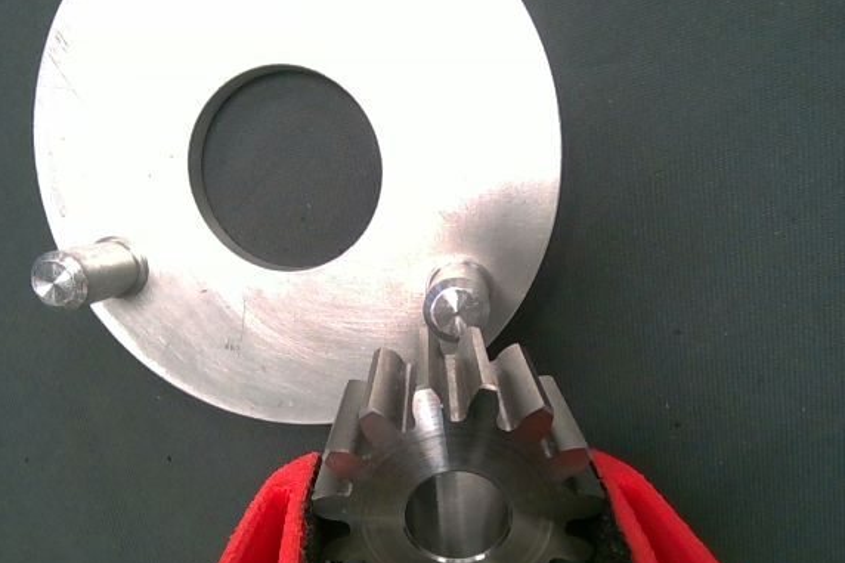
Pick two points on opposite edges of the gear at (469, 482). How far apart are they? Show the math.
True size ≈ 3.8 cm
Opposite edges: (329, 442), (586, 516)
Size in the image = √((586 − 329)² + (516 − 442)²) = 267 px
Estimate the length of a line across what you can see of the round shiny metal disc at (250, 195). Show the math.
True size ≈ 12.6 cm
Opposite edges: (43, 195), (556, 195)
Size in the image = 556 − 43 = 513 px
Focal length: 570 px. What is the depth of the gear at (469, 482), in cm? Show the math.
Distance from the camera = focal length × true size ÷ size in the image = 570 × 3.8 ÷ 267 = 8.1 cm
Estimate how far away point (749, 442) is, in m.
0.150
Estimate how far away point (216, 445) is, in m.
0.163
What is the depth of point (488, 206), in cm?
13.4
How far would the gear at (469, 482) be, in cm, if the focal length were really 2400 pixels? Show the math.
Distance from the camera = focal length × true size ÷ size in the image = 2400 × 3.8 ÷ 267 = 34.2 cm
